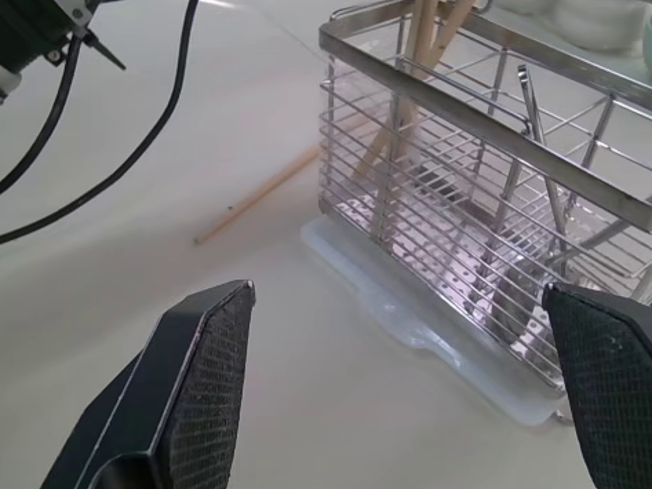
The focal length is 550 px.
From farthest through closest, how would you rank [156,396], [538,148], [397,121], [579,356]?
[397,121], [538,148], [579,356], [156,396]

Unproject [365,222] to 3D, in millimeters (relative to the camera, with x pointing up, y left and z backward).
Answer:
(15, -27, -376)

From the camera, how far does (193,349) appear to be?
70 millimetres

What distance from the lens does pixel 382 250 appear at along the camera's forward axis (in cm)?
36.7

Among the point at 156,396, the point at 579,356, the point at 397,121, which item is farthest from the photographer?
the point at 397,121

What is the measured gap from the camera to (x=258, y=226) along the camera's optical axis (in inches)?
15.36

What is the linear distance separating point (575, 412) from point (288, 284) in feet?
0.887

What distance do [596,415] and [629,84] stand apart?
224mm

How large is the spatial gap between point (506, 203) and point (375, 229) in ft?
0.388

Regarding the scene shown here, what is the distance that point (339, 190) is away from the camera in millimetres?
380

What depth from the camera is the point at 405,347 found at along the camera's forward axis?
31.8cm

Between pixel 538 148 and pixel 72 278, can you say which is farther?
pixel 72 278

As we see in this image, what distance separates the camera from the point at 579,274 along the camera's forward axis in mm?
255

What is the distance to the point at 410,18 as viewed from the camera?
0.330m

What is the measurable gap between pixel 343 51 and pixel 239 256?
0.151 metres

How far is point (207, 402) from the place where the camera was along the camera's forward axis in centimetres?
7.2

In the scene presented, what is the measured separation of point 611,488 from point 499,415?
226mm

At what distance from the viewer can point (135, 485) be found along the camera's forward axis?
0.057m

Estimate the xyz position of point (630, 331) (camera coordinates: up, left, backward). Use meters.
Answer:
(-0.012, -0.042, -0.074)

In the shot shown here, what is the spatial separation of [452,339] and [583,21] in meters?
0.486

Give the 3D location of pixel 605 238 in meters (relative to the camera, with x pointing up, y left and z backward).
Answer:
(0.002, -0.113, -0.221)

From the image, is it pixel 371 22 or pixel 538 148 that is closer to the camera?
pixel 538 148

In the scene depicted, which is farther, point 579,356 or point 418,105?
point 418,105
